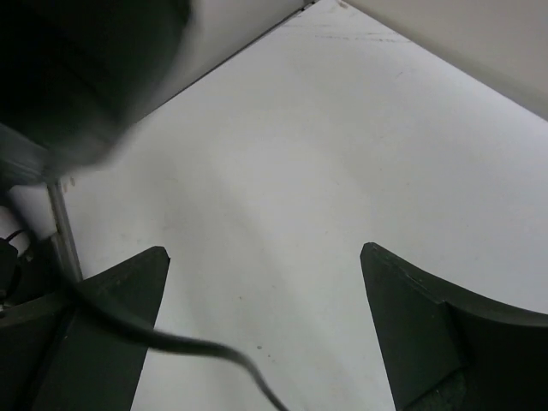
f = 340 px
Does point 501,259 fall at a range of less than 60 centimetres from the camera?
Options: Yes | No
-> Yes
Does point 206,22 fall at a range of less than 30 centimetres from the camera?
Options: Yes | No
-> No
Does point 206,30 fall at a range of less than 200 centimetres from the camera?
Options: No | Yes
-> Yes
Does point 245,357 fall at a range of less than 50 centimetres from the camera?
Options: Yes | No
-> Yes
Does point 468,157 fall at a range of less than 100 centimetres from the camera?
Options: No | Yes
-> Yes
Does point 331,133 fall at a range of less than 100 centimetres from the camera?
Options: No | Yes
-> Yes
